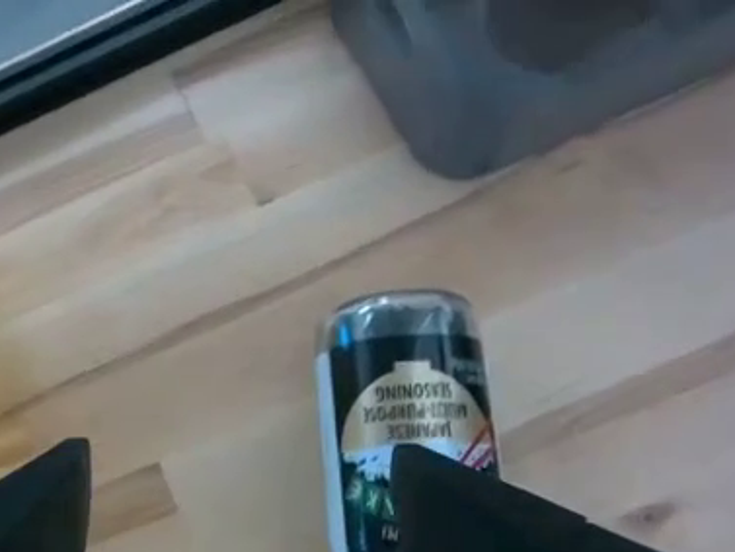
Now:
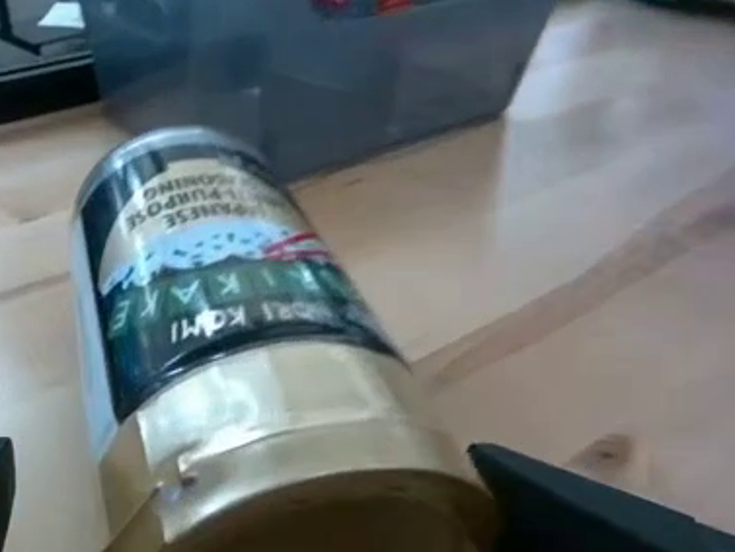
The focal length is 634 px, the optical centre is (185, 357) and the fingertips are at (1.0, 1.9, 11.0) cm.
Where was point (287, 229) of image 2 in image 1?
[462, 446]
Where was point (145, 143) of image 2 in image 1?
[385, 306]
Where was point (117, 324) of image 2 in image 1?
[352, 494]
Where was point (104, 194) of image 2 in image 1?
[351, 359]
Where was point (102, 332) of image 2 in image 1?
[342, 486]
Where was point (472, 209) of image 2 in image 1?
[693, 211]
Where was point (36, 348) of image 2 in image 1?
[283, 360]
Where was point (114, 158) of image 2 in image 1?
[359, 314]
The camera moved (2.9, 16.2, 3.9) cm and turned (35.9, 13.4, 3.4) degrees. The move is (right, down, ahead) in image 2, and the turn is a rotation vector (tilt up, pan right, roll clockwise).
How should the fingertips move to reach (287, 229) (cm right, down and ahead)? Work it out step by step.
Same point in image 1: (462, 446)
Lens distortion: small
Without the rotation = (462, 446) rotated by (-35.9, -13.4, -3.4) degrees = (376, 913)
Disparity in y = 913 - 229 = 684 px
Pixels from centre = 913 - 357 = 556 px
Depth = (focal length * move down - pixels from centre * move ahead) / disparity = (634 * 16.2 - 556 * 3.9) / 684 = (10270.8 - 2168.4) / 684 = 8102.4 / 684 = 11.8 cm
Right of the camera = (x - centre x) * depth / focal length = (287 - 185) * 11.8 / 634 = 1.9 cm
Down from the camera = (y - centre y) * depth / focal length = (229 - 357) * 11.8 / 634 = -2.4 cm
Offset = (right, down, depth) - fingertips = (1.9, -2.4, 11.8) - (1.0, 1.9, 11.0) = (0.9, -4.3, 0.8) cm
If I closed now, would that point be between the fingertips? no
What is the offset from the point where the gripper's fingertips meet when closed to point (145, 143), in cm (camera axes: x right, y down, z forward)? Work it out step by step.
Same point in image 1: (385, 306)
Lens distortion: small
Without the rotation = (385, 306) rotated by (-35.9, -13.4, -3.4) degrees = (253, 726)
Disparity in y = 726 - 143 = 583 px
Pixels from centre = 726 - 357 = 369 px
Depth = (focal length * move down - pixels from centre * move ahead) / disparity = (634 * 16.2 - 369 * 3.9) / 583 = (10270.8 - 1439.1) / 583 = 8831.7 / 583 = 15.1 cm
Right of the camera = (x - centre x) * depth / focal length = (145 - 185) * 15.1 / 634 = -1.0 cm
Down from the camera = (y - centre y) * depth / focal length = (143 - 357) * 15.1 / 634 = -5.1 cm
Offset = (right, down, depth) - fingertips = (-1.0, -5.1, 15.1) - (1.0, 1.9, 11.0) = (-2.0, -7.0, 4.1) cm
If I closed now, would that point be between the fingertips? no
